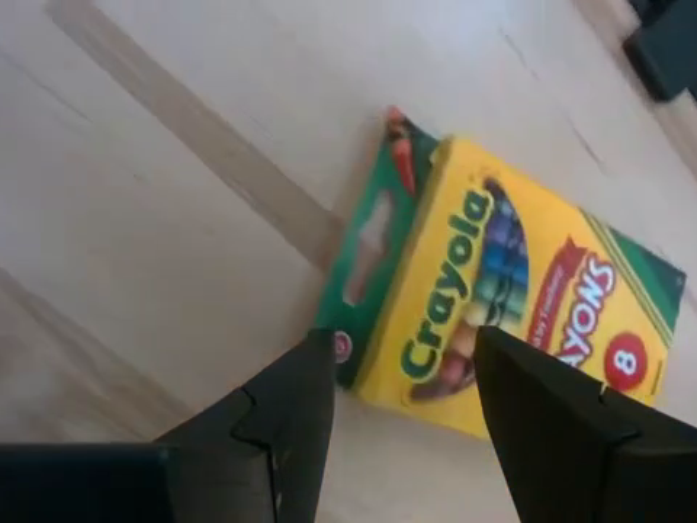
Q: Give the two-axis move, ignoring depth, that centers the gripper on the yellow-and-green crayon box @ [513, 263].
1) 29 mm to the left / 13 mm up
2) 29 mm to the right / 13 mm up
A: 2
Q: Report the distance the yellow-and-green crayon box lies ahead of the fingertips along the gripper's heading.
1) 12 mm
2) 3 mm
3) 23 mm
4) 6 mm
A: 3
